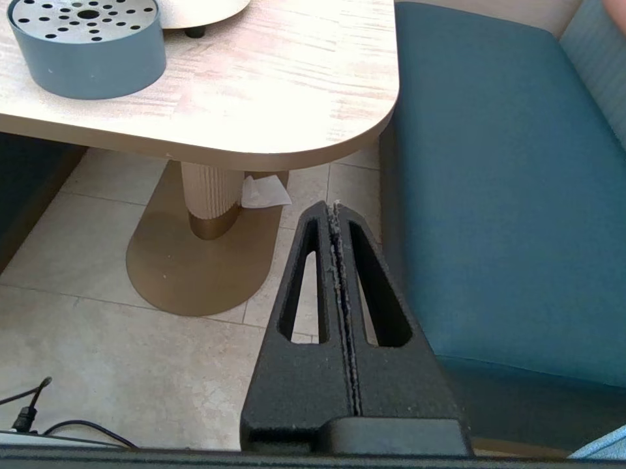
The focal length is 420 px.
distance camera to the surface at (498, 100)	974 mm
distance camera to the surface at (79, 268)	1030 mm
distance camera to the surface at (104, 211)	1150 mm
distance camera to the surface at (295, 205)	1273 mm
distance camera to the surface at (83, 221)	1119 mm
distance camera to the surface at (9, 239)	980 mm
